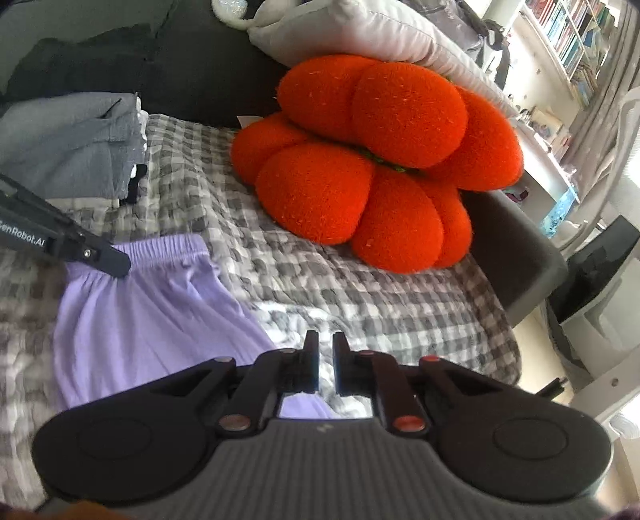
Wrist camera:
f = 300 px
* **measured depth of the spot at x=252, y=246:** 290 millimeters.
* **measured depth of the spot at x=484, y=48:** 371 millimeters.
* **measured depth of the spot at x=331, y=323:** 257 millimeters.
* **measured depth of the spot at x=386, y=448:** 49 millimeters.
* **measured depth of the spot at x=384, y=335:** 291 millimeters.
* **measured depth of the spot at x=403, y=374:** 81 millimeters.
